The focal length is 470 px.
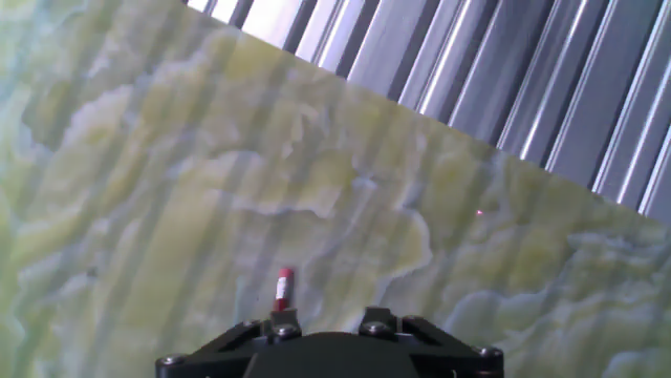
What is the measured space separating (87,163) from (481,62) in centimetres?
29.3

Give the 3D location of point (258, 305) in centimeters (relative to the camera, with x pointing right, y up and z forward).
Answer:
(-5.7, -8.6, 33.9)

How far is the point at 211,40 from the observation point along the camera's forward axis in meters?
0.339

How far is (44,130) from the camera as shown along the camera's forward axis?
0.329 meters

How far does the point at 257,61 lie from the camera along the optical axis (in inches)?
13.42

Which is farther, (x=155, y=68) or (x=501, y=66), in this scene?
(x=501, y=66)

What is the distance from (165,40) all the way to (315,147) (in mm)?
129

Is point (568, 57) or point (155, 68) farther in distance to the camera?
point (568, 57)

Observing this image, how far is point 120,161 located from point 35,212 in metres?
0.067

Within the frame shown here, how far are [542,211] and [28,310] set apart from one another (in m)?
0.373

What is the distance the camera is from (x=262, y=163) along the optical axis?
13.38 inches

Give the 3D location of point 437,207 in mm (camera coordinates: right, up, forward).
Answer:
(73, -17, 350)

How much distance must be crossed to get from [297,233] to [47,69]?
0.207 meters

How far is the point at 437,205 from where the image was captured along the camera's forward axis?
13.77 inches

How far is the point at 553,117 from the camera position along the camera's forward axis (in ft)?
1.177

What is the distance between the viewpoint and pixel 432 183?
0.350 metres

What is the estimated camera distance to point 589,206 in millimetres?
358

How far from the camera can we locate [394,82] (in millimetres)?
349

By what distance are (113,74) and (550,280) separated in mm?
349

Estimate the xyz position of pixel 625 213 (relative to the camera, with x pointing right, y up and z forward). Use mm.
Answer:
(217, -22, 360)
